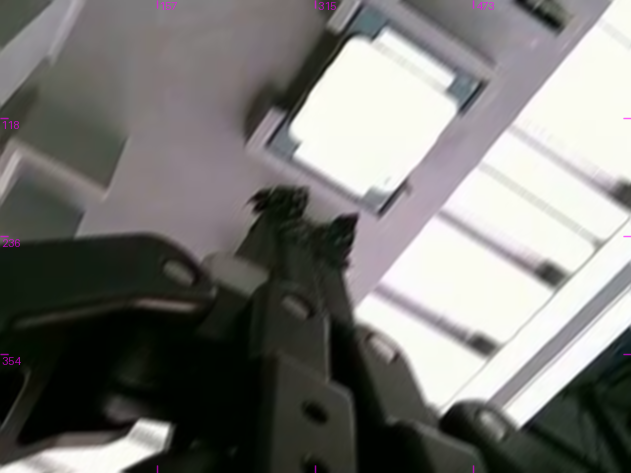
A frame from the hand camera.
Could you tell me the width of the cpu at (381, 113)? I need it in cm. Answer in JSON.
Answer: {"value_cm": 4}
